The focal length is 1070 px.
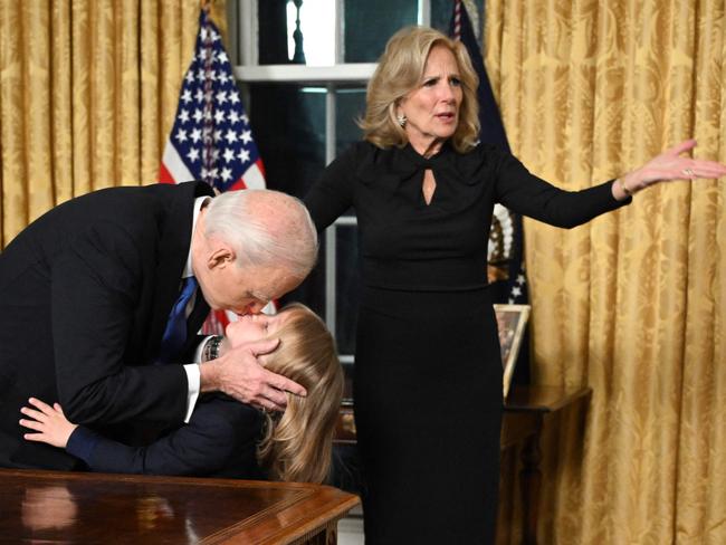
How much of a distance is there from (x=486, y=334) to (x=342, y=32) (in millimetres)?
2001

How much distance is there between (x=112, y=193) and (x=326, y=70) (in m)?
2.54

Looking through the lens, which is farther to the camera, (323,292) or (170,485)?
(323,292)

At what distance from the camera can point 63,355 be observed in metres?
2.07

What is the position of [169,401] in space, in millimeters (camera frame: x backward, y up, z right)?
(-2143, -257, -386)

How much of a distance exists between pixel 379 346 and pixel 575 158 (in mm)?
1394

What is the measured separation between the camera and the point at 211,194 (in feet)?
7.78

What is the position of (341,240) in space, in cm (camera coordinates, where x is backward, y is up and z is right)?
(-480, 14, -10)

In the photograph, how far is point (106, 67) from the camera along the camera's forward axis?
4590 millimetres

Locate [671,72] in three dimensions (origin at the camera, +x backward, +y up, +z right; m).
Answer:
(-4.01, 0.75, 1.15)

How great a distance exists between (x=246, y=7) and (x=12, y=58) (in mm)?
1037

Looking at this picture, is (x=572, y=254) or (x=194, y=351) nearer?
(x=194, y=351)

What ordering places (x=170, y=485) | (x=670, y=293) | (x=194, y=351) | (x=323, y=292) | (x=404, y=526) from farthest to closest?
(x=323, y=292)
(x=670, y=293)
(x=404, y=526)
(x=194, y=351)
(x=170, y=485)

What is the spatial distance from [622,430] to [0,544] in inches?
119

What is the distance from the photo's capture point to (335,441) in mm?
3582

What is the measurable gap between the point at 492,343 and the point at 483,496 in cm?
46

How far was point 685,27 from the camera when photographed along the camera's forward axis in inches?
157

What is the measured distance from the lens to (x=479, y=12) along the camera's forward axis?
449cm

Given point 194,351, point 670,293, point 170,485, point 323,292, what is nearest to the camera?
point 170,485

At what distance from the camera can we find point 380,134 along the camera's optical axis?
3324 millimetres

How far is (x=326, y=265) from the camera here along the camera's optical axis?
189 inches

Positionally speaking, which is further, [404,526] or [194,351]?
[404,526]

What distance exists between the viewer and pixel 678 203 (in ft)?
13.2
